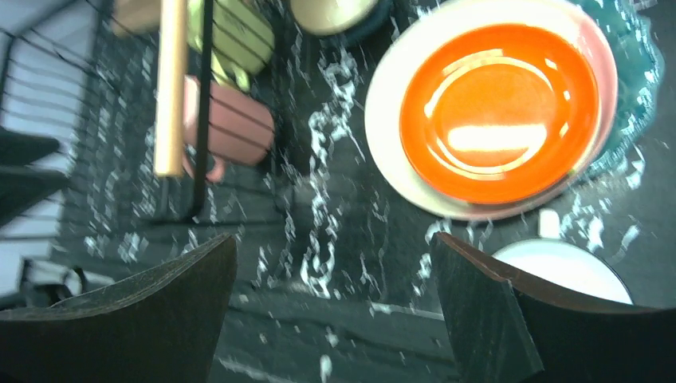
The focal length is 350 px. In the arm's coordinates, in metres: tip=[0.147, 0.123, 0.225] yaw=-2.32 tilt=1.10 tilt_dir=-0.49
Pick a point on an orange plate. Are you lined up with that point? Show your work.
Orange plate: at (501, 109)
Going straight down, the gripper lands at: (436, 246)
Offset right in the image ≈ 0.070 m
Offset up in the image ≈ 0.111 m
Image right, in the arm's axes = (cos(yaw), sin(yaw)) = (cos(-2.32), sin(-2.32)) = (-0.681, -0.732)
Image up, in the arm's axes = (-sin(yaw), cos(yaw)) = (0.732, -0.681)
Move = offset right * image right + offset up * image up = 0.070 * (-0.681, -0.732) + 0.111 * (0.732, -0.681) = (0.034, -0.127) m
Goal = tip + move = (0.147, 0.123) + (0.034, -0.127) = (0.181, -0.004) m
Length of the move = sqrt(0.034^2 + (-0.127)^2) = 0.131 m
Lined up (within 0.02 m)? 0.131 >= 0.02, so no
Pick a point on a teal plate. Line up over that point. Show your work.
Teal plate: at (625, 27)
Going straight down, the gripper lands at: (436, 246)
Offset right in the image ≈ 0.165 m
Offset up in the image ≈ 0.172 m
Image right, in the arm's axes = (cos(yaw), sin(yaw)) = (cos(-2.32), sin(-2.32)) = (-0.681, -0.732)
Image up, in the arm's axes = (-sin(yaw), cos(yaw)) = (0.732, -0.681)
Move = offset right * image right + offset up * image up = 0.165 * (-0.681, -0.732) + 0.172 * (0.732, -0.681) = (0.014, -0.238) m
Goal = tip + move = (0.147, 0.123) + (0.014, -0.238) = (0.161, -0.115) m
Length of the move = sqrt(0.014^2 + (-0.238)^2) = 0.238 m
Lined up to begin with (within 0.02 m)? 0.238 >= 0.02, so no
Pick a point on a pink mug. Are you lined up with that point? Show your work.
Pink mug: at (240, 117)
Going straight down, the gripper lands at: (436, 246)
Offset right in the image ≈ -0.179 m
Offset up in the image ≈ 0.137 m
Image right, in the arm's axes = (cos(yaw), sin(yaw)) = (cos(-2.32), sin(-2.32)) = (-0.681, -0.732)
Image up, in the arm's axes = (-sin(yaw), cos(yaw)) = (0.732, -0.681)
Move = offset right * image right + offset up * image up = -0.179 * (-0.681, -0.732) + 0.137 * (0.732, -0.681) = (0.222, 0.038) m
Goal = tip + move = (0.147, 0.123) + (0.222, 0.038) = (0.369, 0.161) m
Length of the move = sqrt(0.222^2 + 0.038^2) = 0.225 m
Lined up (within 0.02 m)? 0.225 >= 0.02, so no
